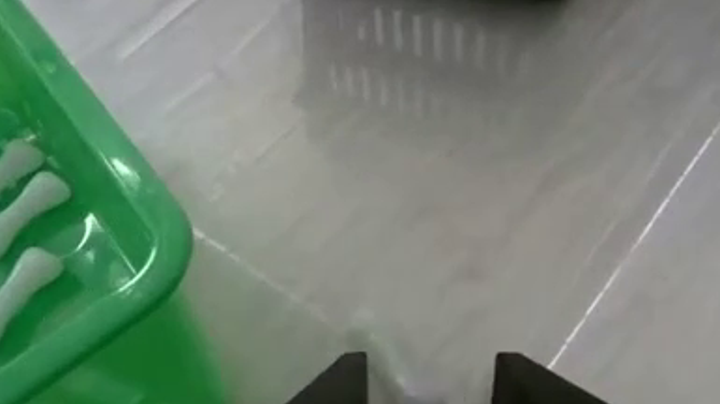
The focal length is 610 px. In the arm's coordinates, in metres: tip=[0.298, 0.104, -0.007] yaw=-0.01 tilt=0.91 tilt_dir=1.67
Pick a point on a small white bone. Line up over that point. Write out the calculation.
Small white bone: at (412, 397)
Spot straight below the gripper: (436, 387)
Offset right in the image ≈ -0.004 m
Offset up in the image ≈ -0.001 m
Image right, in the arm's axes = (cos(yaw), sin(yaw)) = (cos(-0.01), sin(-0.01)) = (1.000, -0.010)
Image up, in the arm's axes = (-sin(yaw), cos(yaw)) = (0.010, 1.000)
Move = offset right × image right + offset up × image up = -0.004 × (1.000, -0.010) + (-0.001) × (0.010, 1.000) = (-0.004, -0.001) m
New position = tip + move = (0.298, 0.104) + (-0.004, -0.001) = (0.294, 0.103) m
Distance to move = √((-0.004)² + (-0.001)²) = 0.004 m
Lined up to begin with (within 0.02 m)? 0.004 < 0.02, so yes
